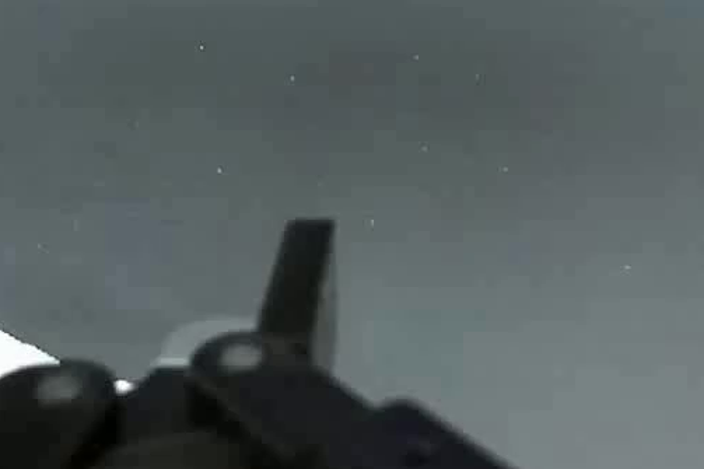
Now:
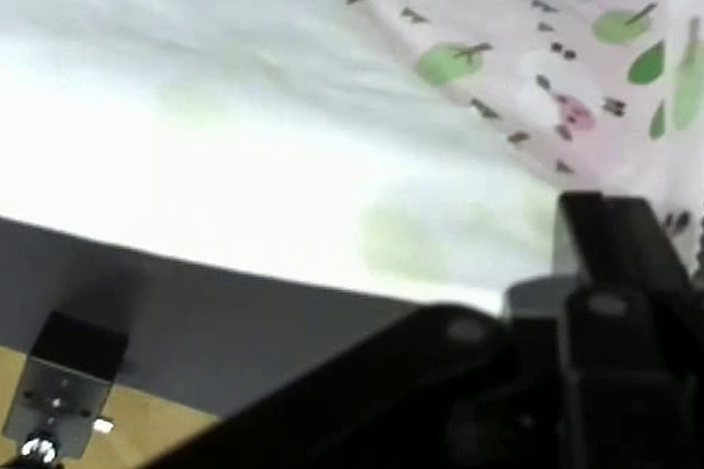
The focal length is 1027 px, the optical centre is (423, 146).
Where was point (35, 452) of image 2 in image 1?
out of view
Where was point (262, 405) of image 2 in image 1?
on the gripper
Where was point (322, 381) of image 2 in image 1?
on the gripper
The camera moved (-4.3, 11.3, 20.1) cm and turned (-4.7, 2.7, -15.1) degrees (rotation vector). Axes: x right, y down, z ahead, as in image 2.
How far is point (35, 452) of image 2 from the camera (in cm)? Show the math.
Same point in image 1: out of view, so can't triangulate
Depth by eye ≈ 54.5 cm
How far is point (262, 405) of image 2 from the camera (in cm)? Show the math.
Same point in image 1: it moves with the camera, so can't triangulate
Depth by eye ≈ 10.6 cm
